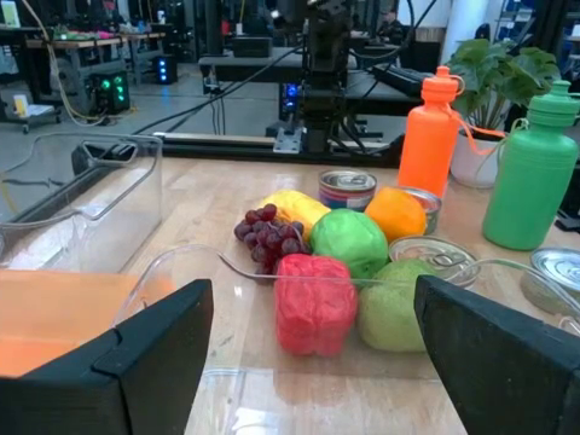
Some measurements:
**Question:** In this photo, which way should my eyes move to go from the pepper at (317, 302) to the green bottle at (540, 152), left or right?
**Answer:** right

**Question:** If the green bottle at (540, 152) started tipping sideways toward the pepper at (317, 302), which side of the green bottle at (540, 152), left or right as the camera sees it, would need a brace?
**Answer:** left

